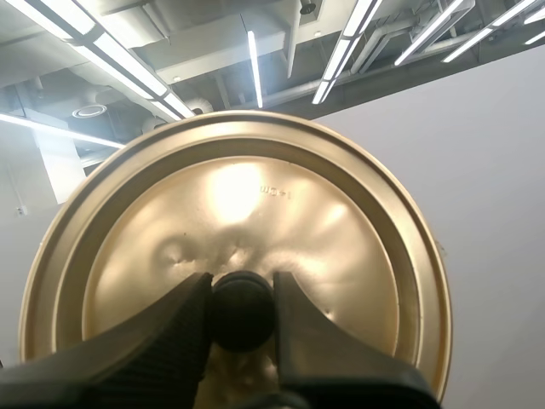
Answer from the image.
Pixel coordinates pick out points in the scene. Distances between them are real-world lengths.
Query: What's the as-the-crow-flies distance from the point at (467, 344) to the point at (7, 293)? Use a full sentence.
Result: Taking depth into account, the point at (467, 344) and the point at (7, 293) are 75.7cm apart.
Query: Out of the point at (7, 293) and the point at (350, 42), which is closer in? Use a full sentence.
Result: Between the point at (7, 293) and the point at (350, 42), the one that comes first in depth is the point at (7, 293).
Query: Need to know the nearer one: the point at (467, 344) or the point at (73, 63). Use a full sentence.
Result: Between the point at (73, 63) and the point at (467, 344), the nearer to the camera turns out to be the point at (467, 344).
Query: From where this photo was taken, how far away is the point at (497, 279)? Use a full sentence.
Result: The z-distance from the camera to the point at (497, 279) is 54.6cm.
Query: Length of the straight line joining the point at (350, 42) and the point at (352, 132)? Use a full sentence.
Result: Between the point at (350, 42) and the point at (352, 132), the distance is 311.0cm.
